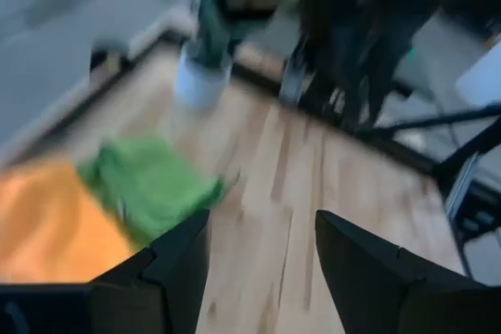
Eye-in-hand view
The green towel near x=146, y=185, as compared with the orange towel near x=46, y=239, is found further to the right in the image.
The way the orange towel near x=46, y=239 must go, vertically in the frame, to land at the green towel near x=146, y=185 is up.
